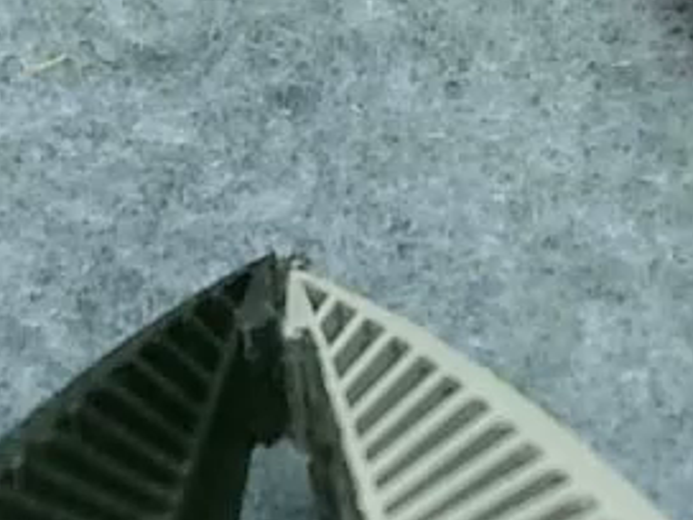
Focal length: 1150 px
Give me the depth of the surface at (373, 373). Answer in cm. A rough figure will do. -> About 11 cm from the camera.
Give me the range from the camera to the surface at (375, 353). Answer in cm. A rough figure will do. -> The surface at (375, 353) sits about 11 cm away.
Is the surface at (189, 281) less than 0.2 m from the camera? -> yes
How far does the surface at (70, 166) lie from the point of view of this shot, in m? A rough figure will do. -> The camera is 0.14 m from the surface at (70, 166).
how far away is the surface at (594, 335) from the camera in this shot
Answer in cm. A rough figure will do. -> About 13 cm.
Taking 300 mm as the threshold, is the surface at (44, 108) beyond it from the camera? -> no
